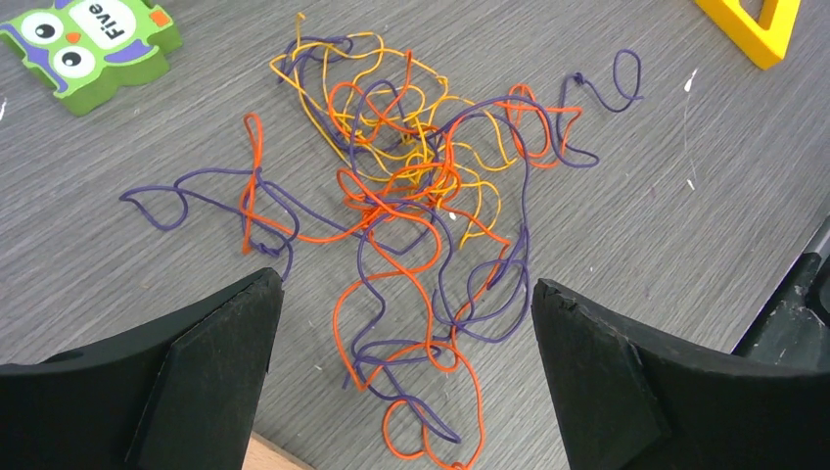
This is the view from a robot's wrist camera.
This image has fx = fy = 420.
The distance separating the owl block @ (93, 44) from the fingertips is 20.6cm.
